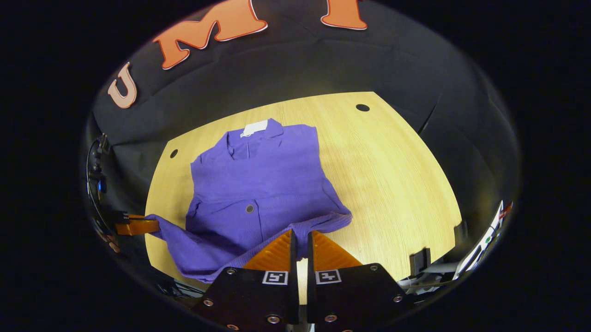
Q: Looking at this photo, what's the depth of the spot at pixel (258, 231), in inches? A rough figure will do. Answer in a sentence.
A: The spot at pixel (258, 231) has a depth from the camera of 11 inches.
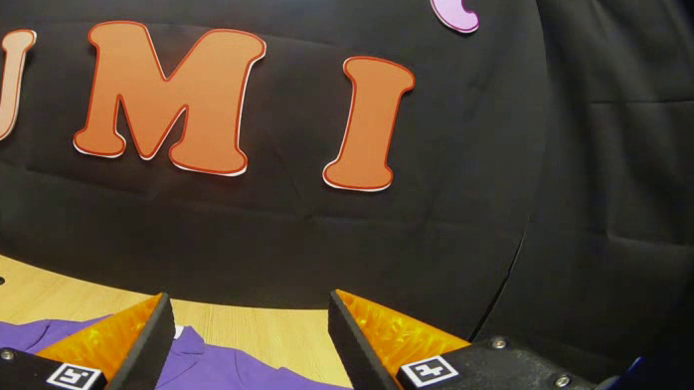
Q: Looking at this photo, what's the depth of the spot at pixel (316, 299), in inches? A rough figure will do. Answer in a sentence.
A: The spot at pixel (316, 299) has a depth from the camera of 31 inches.
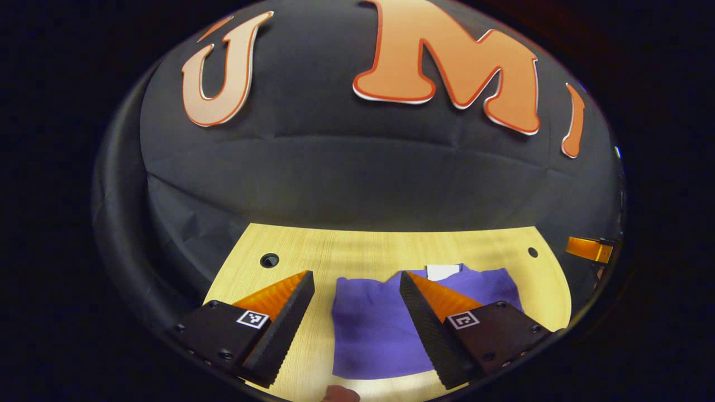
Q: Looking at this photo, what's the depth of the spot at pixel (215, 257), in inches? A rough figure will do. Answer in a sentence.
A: The spot at pixel (215, 257) has a depth from the camera of 23 inches.
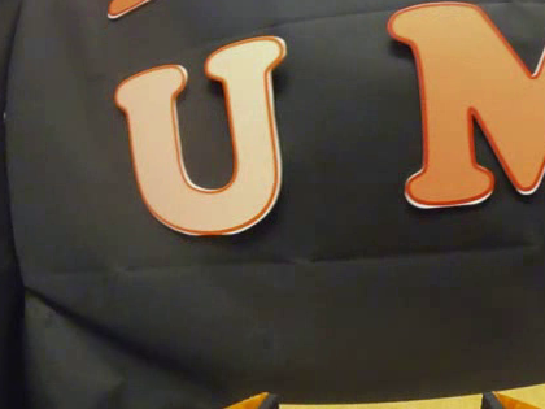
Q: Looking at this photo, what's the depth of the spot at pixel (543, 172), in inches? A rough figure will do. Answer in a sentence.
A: The spot at pixel (543, 172) has a depth from the camera of 19 inches.
